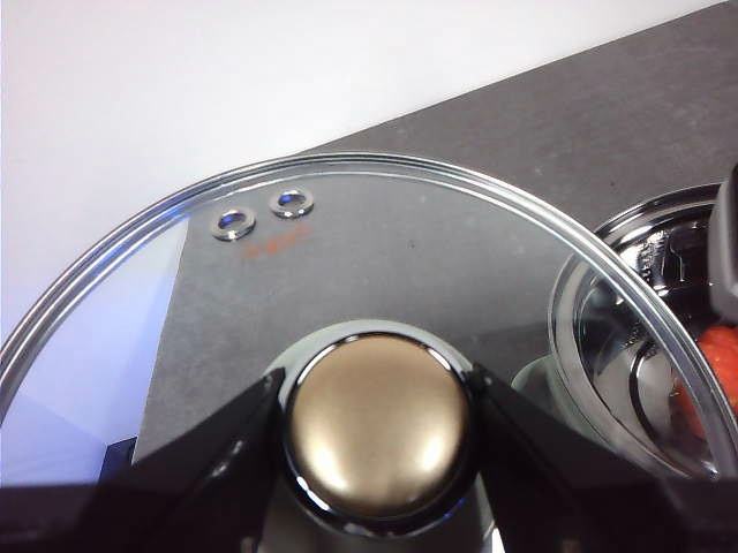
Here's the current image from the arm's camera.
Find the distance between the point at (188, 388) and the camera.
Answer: around 0.59 m
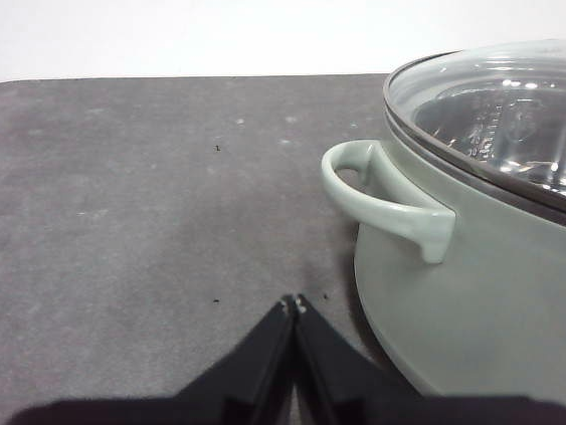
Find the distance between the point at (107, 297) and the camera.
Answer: around 0.31 m
